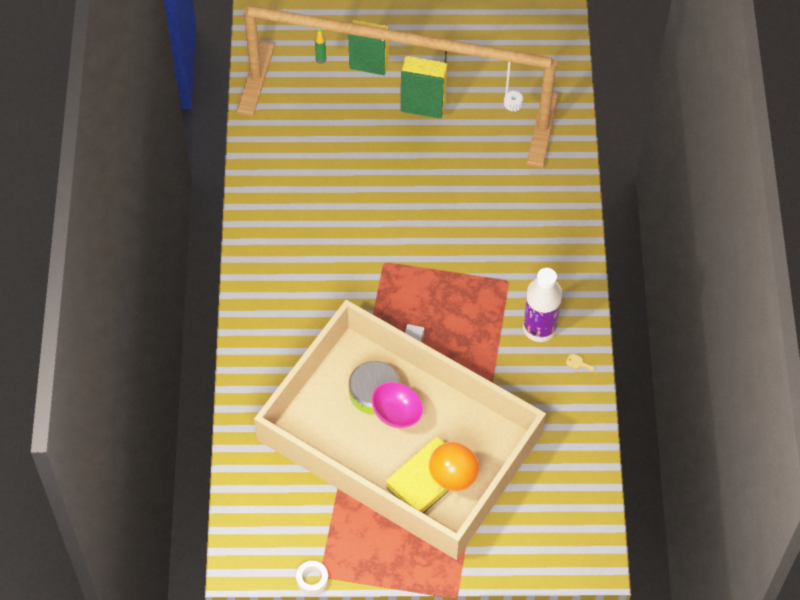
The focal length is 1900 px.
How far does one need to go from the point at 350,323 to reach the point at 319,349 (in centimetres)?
8.8

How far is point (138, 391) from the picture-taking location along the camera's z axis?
339.2cm

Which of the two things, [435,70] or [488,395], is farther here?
[435,70]

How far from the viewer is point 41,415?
2485mm

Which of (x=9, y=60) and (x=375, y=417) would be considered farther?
(x=9, y=60)

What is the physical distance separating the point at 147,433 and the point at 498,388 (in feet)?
2.64

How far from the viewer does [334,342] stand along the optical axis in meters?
3.13

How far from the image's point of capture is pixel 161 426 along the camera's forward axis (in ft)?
12.28

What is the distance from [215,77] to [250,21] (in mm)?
1258

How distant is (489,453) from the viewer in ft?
9.99

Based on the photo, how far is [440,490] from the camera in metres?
2.98

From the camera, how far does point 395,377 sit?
3.08m

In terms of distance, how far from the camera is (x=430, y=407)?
3.09m

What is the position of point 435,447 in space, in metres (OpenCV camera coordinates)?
(0.056, 0.234, 3.020)

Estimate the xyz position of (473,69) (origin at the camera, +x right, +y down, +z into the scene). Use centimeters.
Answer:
(13.3, -41.7, 343.9)

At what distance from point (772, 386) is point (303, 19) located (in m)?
1.02

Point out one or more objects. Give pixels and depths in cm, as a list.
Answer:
- key (577,362): 313.3 cm
- marker (320,48): 328.7 cm
